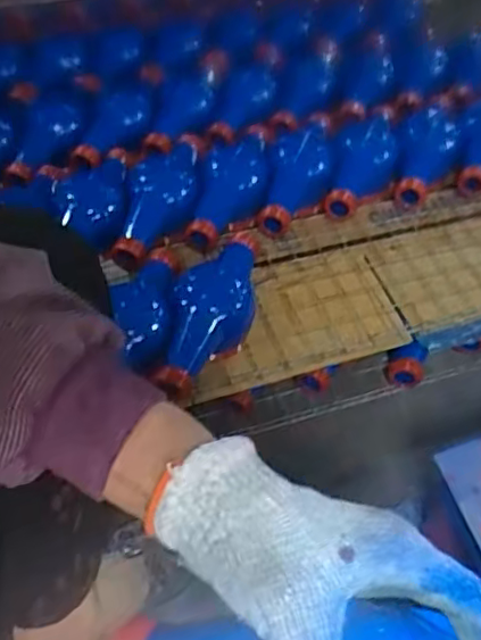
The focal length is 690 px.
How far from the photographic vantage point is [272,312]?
0.805 metres

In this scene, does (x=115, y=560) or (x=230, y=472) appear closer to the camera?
(x=230, y=472)

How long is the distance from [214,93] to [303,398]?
0.441m

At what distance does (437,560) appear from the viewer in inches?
11.05

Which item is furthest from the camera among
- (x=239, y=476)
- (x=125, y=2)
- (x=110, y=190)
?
(x=125, y=2)

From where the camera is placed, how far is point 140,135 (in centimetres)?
90.5

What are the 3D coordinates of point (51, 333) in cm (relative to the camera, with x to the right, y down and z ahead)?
(-7.9, 0.6, 28.8)

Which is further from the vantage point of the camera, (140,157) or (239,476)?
(140,157)

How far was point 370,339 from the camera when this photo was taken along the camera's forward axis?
31.31 inches

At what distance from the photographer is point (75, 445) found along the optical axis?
0.997ft

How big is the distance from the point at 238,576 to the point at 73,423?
9.7cm

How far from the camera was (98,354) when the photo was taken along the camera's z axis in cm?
30.6

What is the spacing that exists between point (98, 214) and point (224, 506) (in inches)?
23.35

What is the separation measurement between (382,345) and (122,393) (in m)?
0.535

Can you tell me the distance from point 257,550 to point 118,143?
2.439 feet

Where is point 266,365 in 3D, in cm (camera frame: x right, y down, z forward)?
(2.9, 5.1, 77.1)

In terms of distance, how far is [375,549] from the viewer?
10.85 inches

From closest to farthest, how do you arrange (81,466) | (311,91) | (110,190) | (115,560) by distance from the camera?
1. (81,466)
2. (115,560)
3. (110,190)
4. (311,91)

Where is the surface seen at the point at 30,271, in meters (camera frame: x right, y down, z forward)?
(-0.097, -0.022, 0.315)

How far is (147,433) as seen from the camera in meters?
0.293

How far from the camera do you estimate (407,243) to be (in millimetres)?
877

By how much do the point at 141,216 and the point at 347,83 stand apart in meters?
0.401

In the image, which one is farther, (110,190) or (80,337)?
(110,190)
